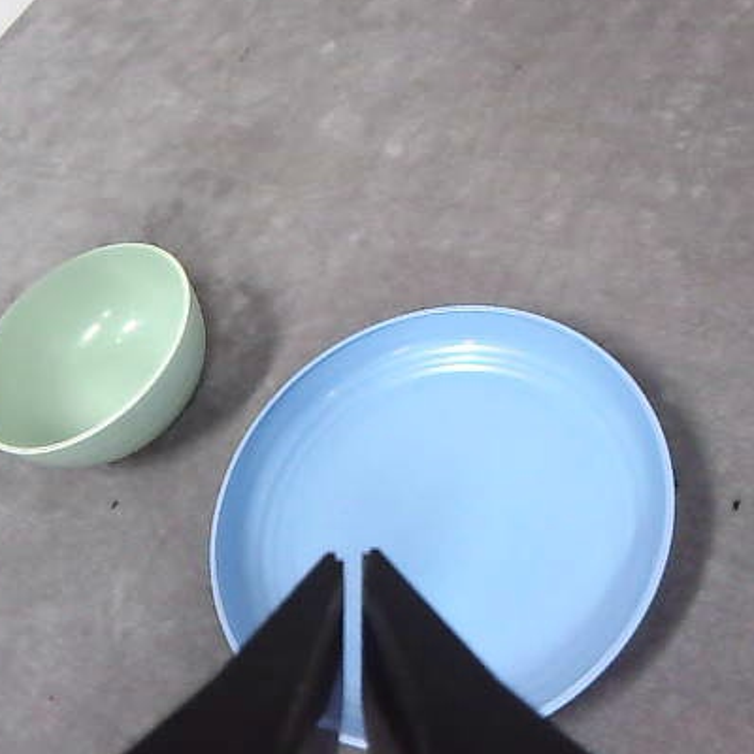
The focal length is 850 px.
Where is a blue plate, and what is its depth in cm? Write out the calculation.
Location: (474, 443)
Endpoints: (212, 556), (671, 482)
Apparent size = sqrt((671 - 212)**2 + (556 - 482)**2) = 465 px
True size ~ 19.4 cm
Depth = focal length * true size / apparent size = 850 * 19.4 / 465 = 35.5 cm
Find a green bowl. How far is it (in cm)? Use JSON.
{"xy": [89, 364], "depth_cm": 52.4}
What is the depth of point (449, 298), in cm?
44.5
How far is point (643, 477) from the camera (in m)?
0.34
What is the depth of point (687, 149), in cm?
43.9
